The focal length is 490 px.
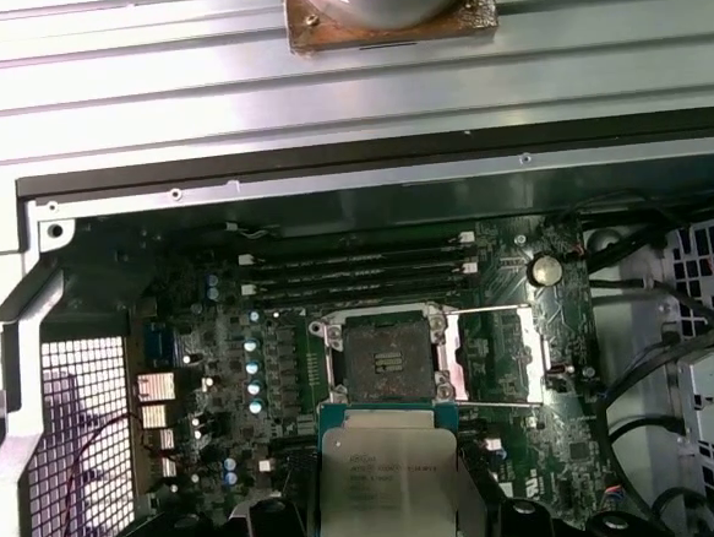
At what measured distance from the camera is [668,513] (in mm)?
330

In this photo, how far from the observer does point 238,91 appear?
36.9cm

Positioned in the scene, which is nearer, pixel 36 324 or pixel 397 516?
pixel 397 516

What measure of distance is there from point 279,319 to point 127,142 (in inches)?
7.04

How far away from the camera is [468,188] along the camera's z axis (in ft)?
0.827

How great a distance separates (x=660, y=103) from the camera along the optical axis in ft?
1.171

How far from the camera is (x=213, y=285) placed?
330 millimetres

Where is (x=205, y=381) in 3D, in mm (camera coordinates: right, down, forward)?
(-102, 76, 324)

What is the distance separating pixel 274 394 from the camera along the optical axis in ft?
1.076

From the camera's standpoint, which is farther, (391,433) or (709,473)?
(709,473)

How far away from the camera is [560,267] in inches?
12.91

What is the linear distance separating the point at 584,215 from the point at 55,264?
1.079ft

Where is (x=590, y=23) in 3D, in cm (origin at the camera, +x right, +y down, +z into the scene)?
(17.7, -18.5, 36.8)

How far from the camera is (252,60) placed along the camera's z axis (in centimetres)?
37.2

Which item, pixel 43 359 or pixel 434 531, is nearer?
pixel 434 531

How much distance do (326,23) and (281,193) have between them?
0.757 feet

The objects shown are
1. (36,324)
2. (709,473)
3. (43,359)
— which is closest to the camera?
(36,324)

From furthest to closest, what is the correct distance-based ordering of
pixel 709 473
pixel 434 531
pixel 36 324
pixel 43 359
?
pixel 709 473, pixel 43 359, pixel 36 324, pixel 434 531

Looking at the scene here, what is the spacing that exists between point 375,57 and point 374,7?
0.115 ft

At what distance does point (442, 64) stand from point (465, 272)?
16.4 centimetres

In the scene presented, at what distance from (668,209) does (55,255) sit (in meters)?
0.359

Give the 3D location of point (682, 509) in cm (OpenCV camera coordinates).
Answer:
(22.7, 16.8, 33.0)

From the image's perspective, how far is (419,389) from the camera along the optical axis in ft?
1.062
